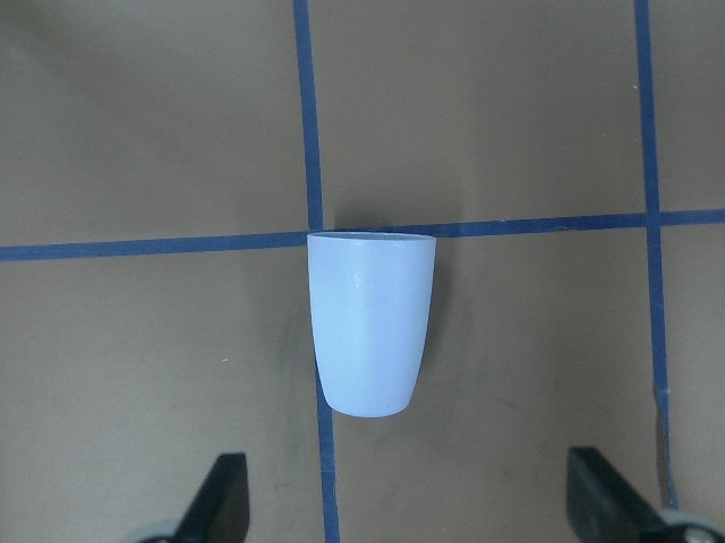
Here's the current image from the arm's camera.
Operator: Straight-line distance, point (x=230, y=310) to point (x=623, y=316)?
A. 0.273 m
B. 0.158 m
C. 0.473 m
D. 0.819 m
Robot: A. 0.273 m
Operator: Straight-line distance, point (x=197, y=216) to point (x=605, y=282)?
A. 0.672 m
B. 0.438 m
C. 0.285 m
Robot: C. 0.285 m
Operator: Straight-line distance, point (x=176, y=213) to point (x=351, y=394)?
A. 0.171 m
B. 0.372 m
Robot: A. 0.171 m
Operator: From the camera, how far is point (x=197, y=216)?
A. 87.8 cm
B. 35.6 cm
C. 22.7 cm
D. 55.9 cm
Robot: B. 35.6 cm
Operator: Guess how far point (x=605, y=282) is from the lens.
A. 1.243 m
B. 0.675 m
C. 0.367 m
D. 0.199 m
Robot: C. 0.367 m
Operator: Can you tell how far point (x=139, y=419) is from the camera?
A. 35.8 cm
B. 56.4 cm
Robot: A. 35.8 cm
